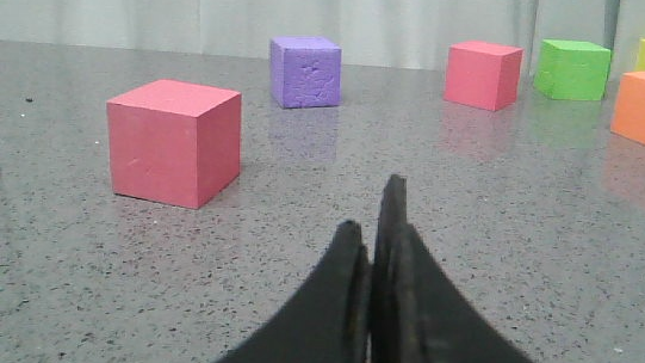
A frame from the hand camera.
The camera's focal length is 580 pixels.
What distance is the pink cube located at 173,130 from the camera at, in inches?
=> 13.7 in.
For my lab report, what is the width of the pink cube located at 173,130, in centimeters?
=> 8.0 cm.
